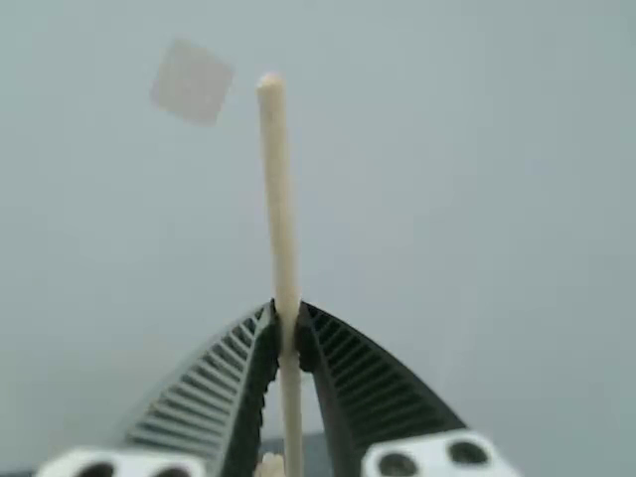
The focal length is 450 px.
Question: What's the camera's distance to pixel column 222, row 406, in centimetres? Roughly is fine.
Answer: 9

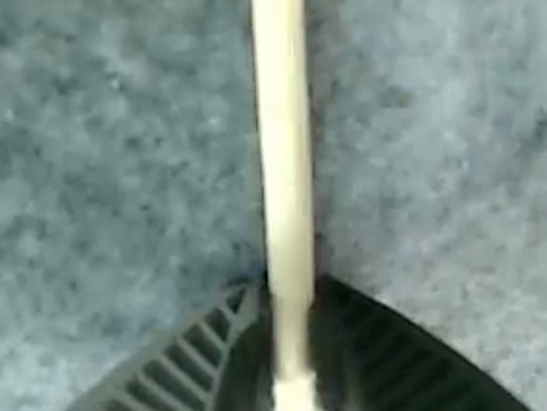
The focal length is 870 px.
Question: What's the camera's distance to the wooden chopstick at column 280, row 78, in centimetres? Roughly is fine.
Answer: 11

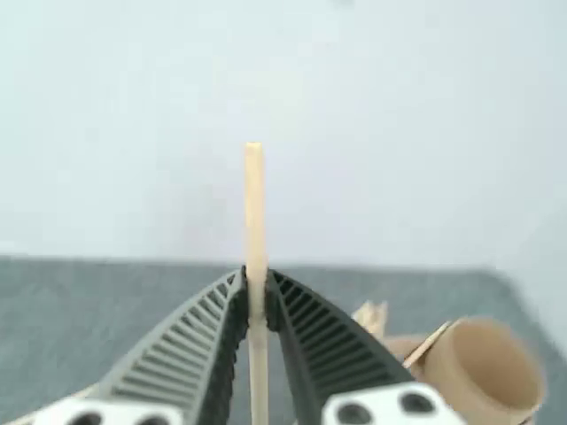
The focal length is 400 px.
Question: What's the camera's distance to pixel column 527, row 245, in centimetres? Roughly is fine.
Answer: 69

